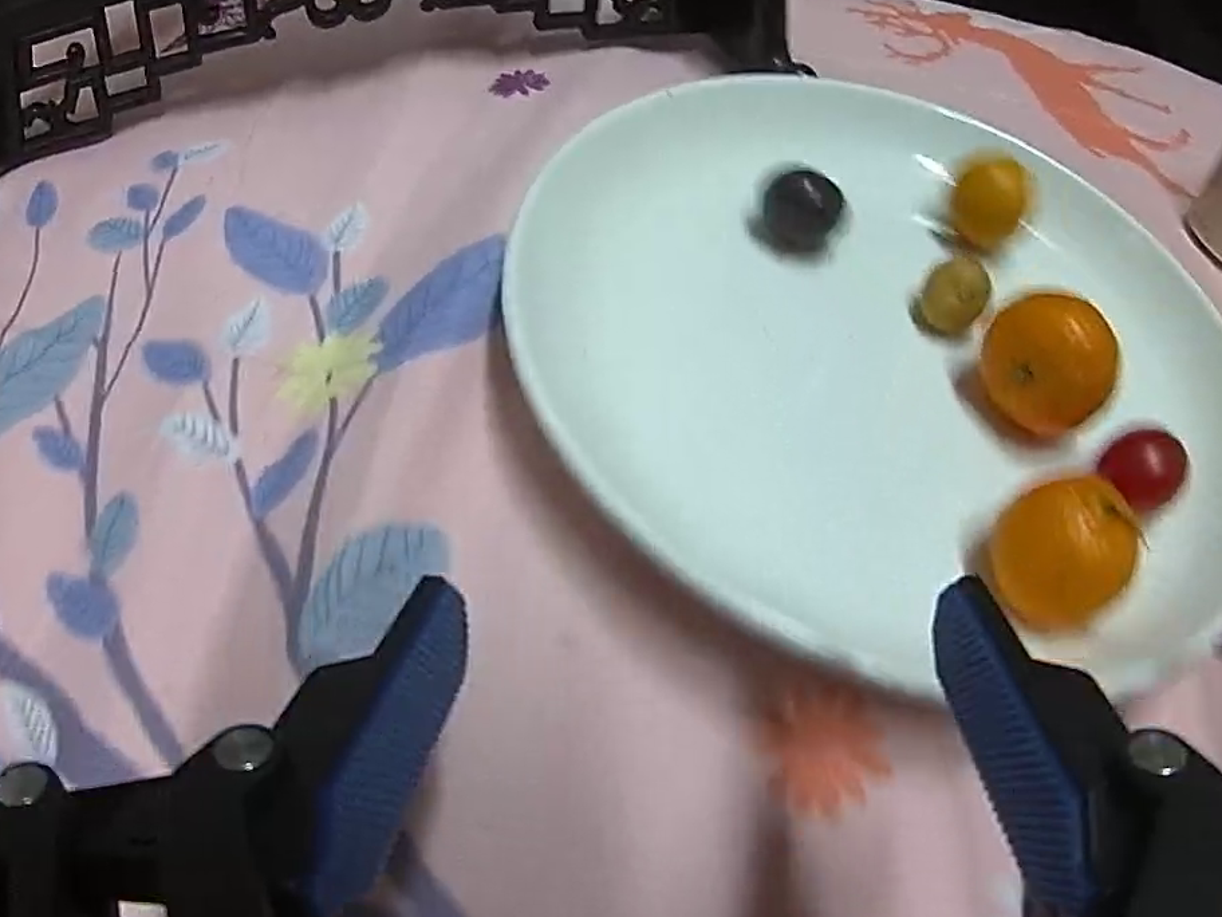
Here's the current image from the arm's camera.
In 'from the camera, the dark cherry at pixel <803, 211> is on the ___ of the red tomato at pixel <1144, 465>', which option is incorrect, left or right? Format: JSON Answer: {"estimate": "right"}
For an arm entering from the left edge of the camera's view, which of the yellow-orange fruit at pixel <990, 199> or the dark cherry at pixel <803, 211> is first in line? Format: JSON Answer: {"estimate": "the dark cherry"}
